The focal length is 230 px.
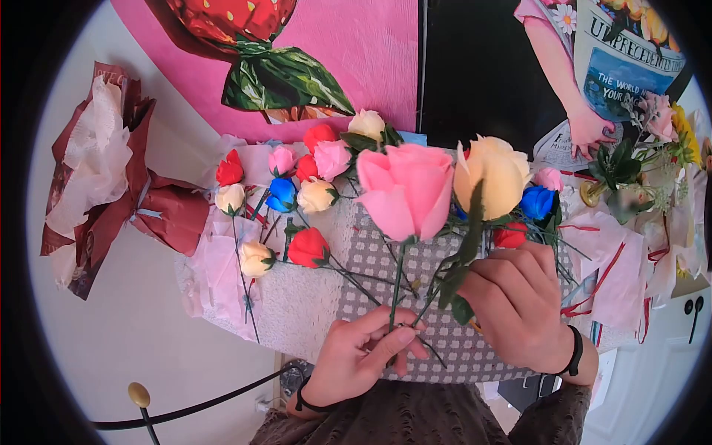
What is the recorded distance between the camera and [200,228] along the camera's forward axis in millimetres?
390

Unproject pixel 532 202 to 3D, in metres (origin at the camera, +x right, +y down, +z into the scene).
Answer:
(0.249, -0.029, 0.299)

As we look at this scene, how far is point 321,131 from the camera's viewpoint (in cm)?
34.2

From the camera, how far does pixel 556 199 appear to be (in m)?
0.282

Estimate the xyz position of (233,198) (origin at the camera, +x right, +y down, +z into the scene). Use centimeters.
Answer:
(-25.9, -4.1, 35.9)

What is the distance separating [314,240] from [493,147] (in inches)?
10.10

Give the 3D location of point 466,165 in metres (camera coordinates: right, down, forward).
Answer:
(0.060, -0.036, 0.137)

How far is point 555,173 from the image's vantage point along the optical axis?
30.3 centimetres

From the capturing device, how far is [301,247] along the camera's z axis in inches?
11.96

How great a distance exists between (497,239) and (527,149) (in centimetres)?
21.6

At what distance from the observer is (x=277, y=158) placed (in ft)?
1.221

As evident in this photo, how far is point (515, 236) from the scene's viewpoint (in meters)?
0.295

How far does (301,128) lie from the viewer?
0.393 metres

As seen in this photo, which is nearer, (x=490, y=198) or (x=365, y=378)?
(x=490, y=198)

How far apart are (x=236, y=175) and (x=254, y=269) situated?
7.49 inches

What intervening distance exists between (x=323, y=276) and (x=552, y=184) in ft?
1.359

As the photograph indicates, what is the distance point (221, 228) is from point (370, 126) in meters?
0.330

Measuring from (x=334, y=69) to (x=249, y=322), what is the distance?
0.416 meters

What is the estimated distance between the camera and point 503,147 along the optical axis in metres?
0.123
